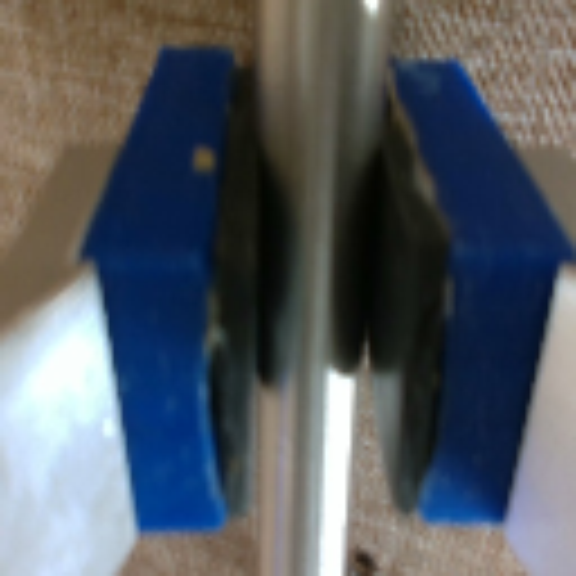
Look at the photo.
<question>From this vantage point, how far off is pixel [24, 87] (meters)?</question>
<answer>0.241</answer>
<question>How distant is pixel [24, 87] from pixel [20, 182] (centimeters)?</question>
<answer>3.5</answer>
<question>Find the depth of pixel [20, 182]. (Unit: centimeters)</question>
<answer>26.0</answer>
